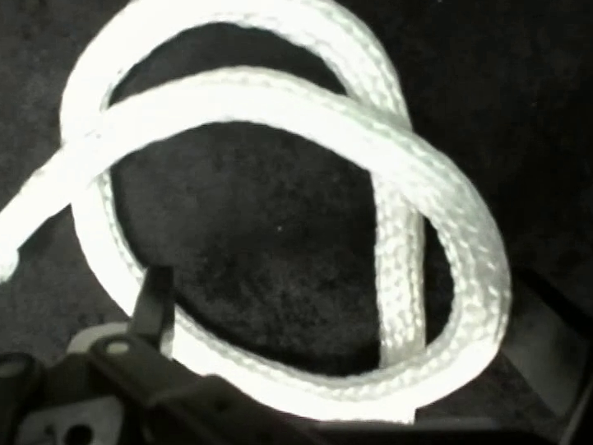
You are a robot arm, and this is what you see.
> Pixel column 499, row 34 — depth? Use millimetres. Tell me briefly.
Approximately 162 mm.
> Depth estimate for pixel column 453, row 429, please. Use millimetres. Tell me briefly.
That's 101 mm.
> Tell me the distance from the viewpoint to pixel column 420, row 289. Use millimetres. Tell me briefly.
The depth is 183 mm.
> Less than 400 mm between the lens and pixel column 590, row 7? Return a boolean.
true
> how far away is pixel column 502, row 299 from the camera in this shot
Use millimetres. Tell me briefly.
164 mm or so.
